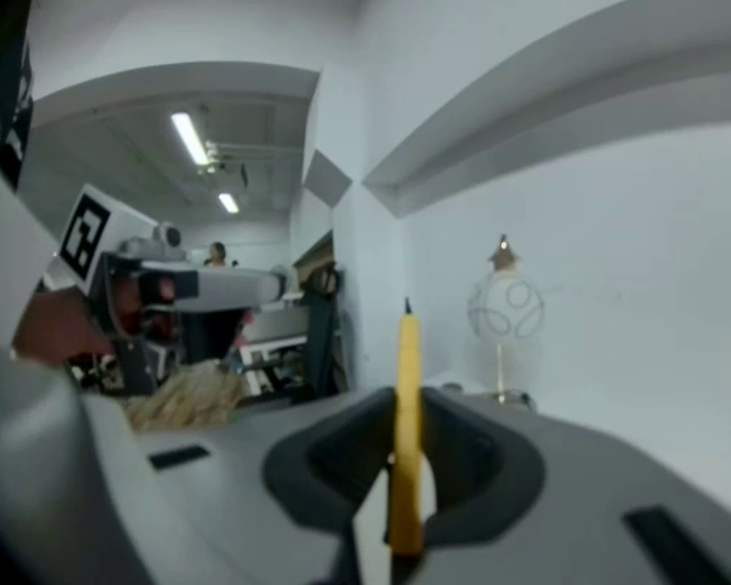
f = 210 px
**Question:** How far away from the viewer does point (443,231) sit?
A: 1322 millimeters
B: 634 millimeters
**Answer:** B: 634 millimeters

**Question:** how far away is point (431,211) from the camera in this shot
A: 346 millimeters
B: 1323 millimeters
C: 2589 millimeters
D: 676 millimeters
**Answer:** D: 676 millimeters

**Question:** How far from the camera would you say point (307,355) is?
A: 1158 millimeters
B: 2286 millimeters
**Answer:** A: 1158 millimeters

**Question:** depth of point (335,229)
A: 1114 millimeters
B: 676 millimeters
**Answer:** A: 1114 millimeters

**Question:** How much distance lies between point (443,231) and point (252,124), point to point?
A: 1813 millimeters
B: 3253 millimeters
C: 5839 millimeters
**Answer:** B: 3253 millimeters

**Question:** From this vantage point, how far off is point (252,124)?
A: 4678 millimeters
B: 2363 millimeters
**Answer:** B: 2363 millimeters

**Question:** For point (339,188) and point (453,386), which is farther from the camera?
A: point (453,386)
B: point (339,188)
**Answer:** B: point (339,188)

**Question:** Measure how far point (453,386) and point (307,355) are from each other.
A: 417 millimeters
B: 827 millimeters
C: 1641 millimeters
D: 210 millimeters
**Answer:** B: 827 millimeters

